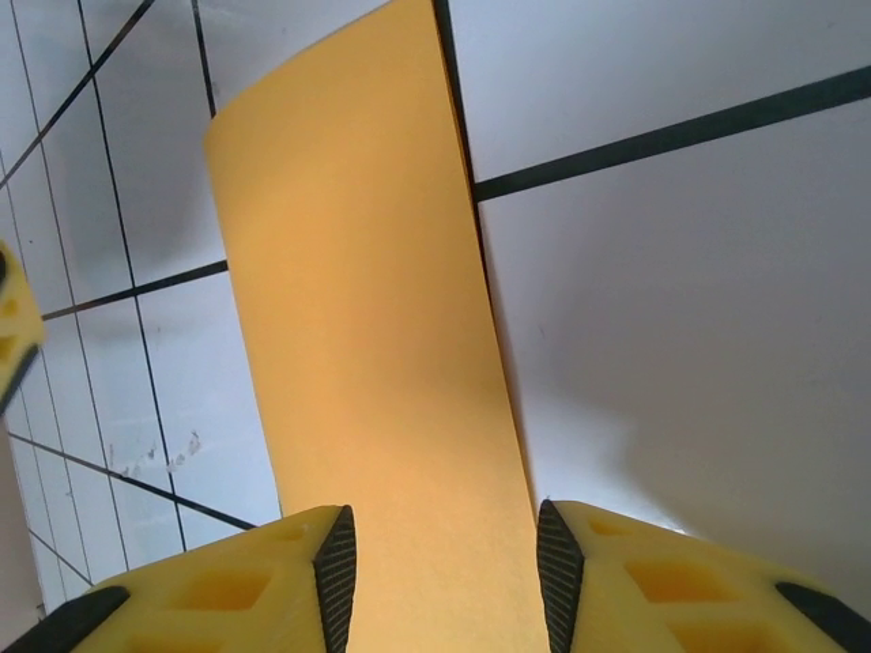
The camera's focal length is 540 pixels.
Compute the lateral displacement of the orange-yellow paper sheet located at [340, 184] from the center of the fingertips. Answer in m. left: 0.027 m
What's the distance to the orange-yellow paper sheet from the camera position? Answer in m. 0.140 m
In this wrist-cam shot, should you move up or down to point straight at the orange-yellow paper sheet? up
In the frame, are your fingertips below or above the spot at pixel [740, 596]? above
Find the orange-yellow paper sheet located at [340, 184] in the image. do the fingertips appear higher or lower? lower
